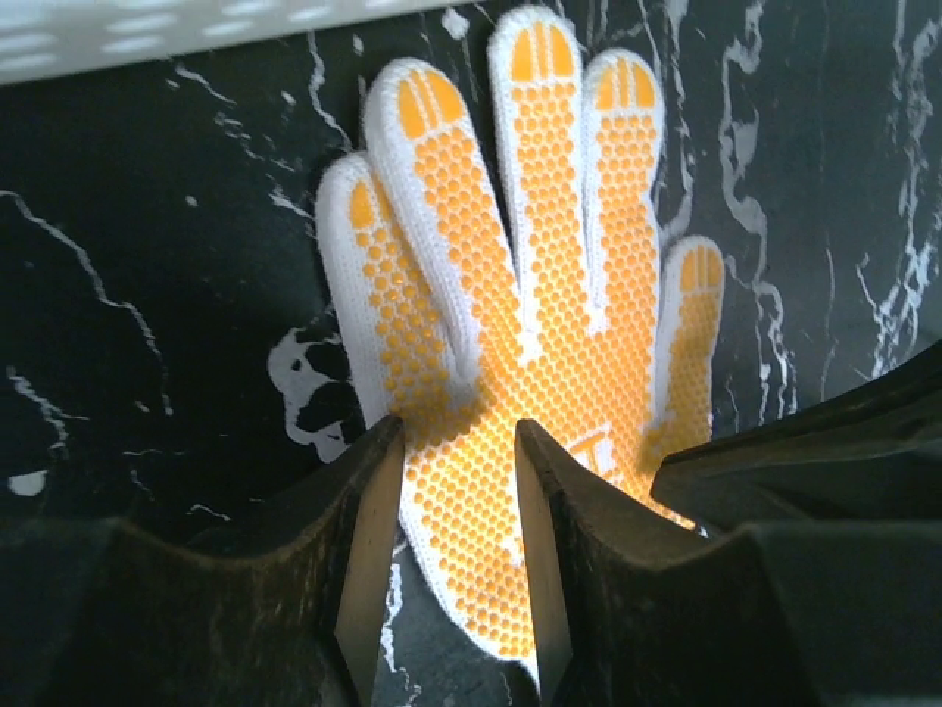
what's the side-to-side gap from the fingers to the orange-dotted glove at pixel (468,339)
Measure in meters.
0.003m right

Estimate the camera's range to the orange-dotted glove at pixel (468,339).
A. 0.148m
B. 0.015m
C. 0.069m
D. 0.032m
A

